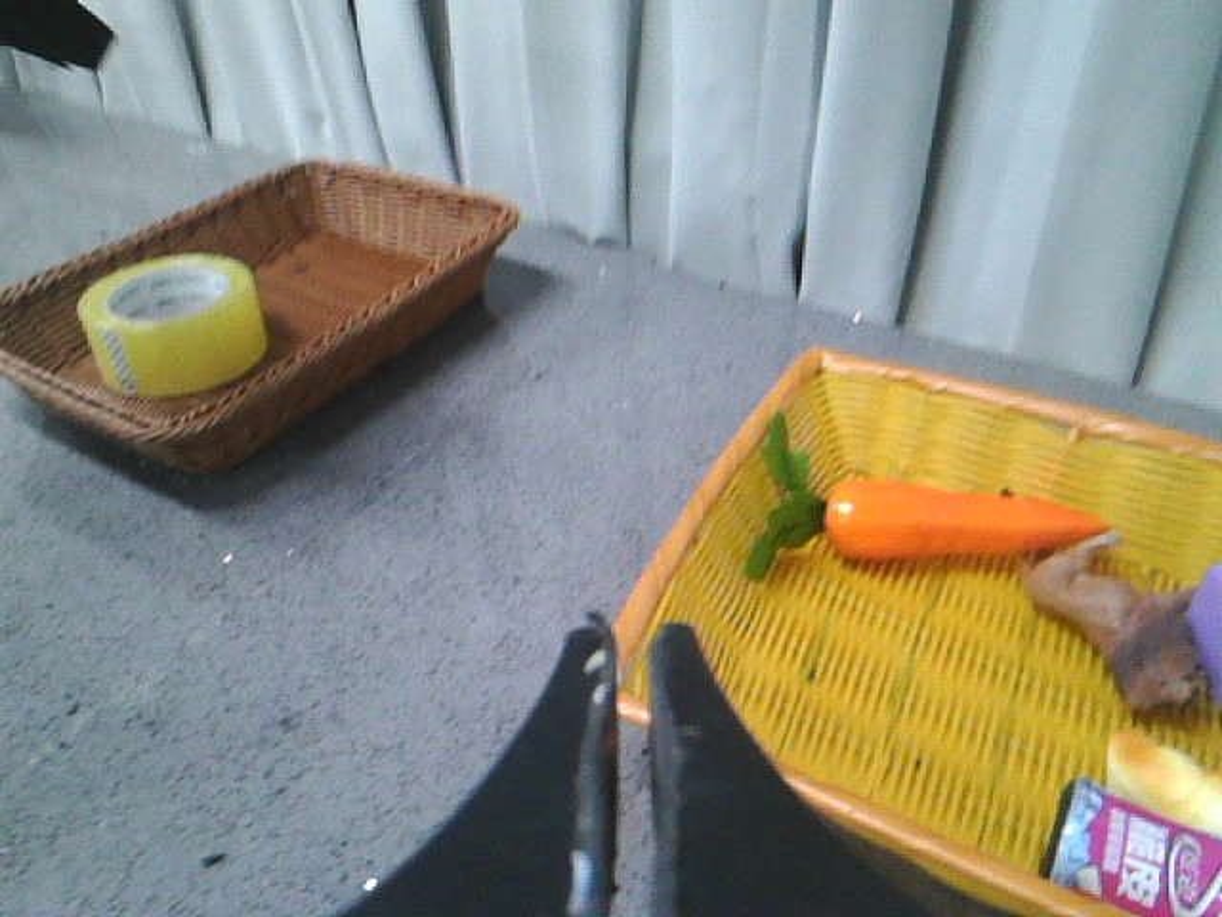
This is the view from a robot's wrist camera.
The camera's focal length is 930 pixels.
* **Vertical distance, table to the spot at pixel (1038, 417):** 6 centimeters
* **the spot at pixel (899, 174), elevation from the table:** 11 centimeters
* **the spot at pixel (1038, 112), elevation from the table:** 17 centimeters
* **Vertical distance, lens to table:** 37 centimeters
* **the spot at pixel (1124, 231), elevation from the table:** 10 centimeters
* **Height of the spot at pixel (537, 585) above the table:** 0 centimeters
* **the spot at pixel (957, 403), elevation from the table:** 6 centimeters
